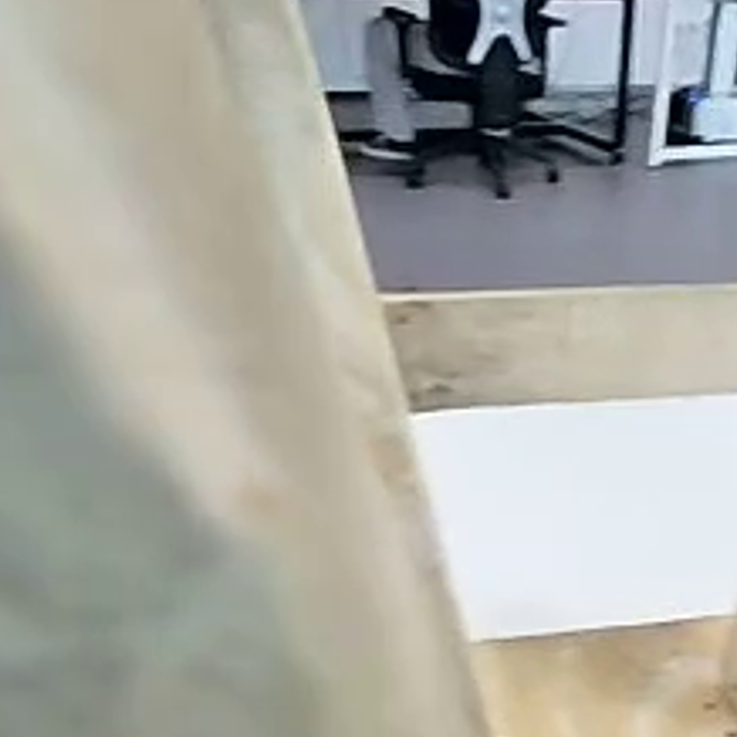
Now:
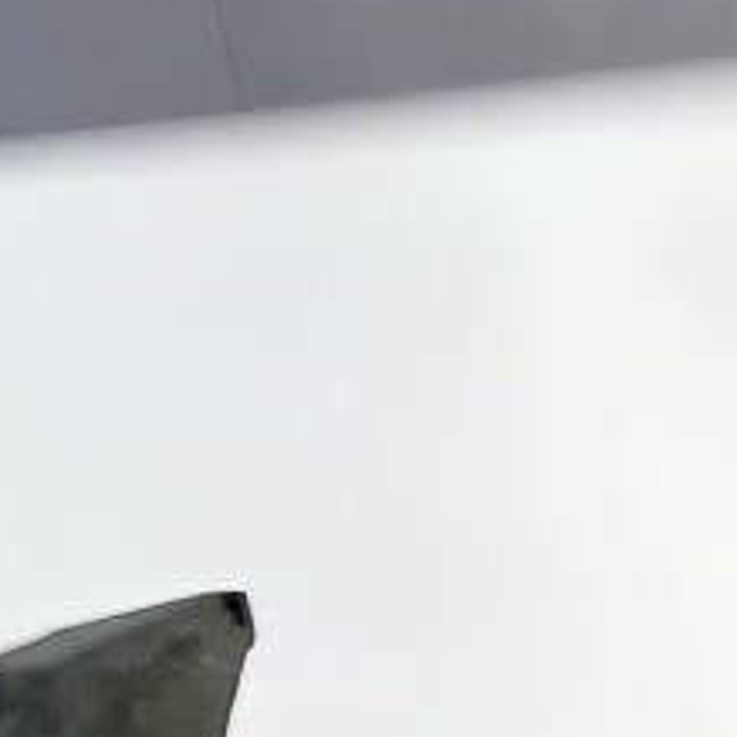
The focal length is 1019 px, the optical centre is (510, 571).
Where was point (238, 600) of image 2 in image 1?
moved
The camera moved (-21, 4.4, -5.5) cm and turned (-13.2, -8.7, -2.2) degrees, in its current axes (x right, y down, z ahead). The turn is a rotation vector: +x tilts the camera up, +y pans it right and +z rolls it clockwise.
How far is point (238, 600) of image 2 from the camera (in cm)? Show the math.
In image 1: it moved, so can't triangulate
Depth ≈ 10.1 cm
